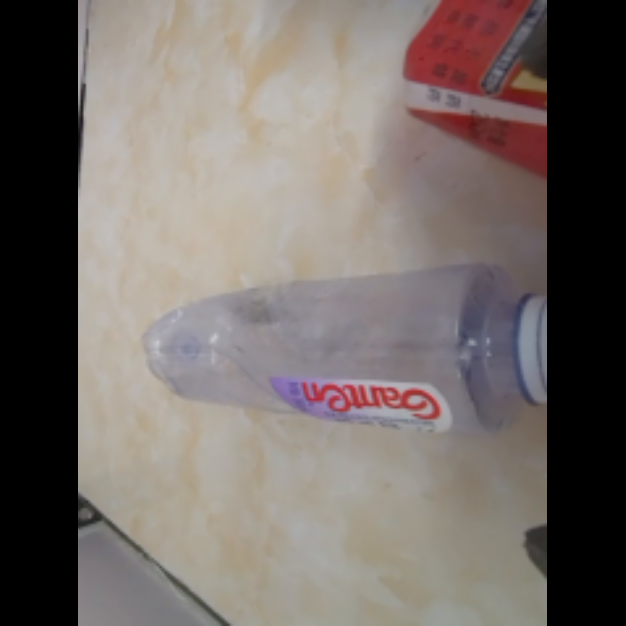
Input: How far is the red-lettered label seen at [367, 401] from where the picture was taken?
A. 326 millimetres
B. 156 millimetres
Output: B
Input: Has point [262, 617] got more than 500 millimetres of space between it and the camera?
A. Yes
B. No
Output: B
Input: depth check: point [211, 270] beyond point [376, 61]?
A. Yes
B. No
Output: A
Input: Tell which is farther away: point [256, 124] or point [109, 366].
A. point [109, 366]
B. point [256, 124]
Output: A
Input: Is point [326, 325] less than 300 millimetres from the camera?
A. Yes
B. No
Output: A
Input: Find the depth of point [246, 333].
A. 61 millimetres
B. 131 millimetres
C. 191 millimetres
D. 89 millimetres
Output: C
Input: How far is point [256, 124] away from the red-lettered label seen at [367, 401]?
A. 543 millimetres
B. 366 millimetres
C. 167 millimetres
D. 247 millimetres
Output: C
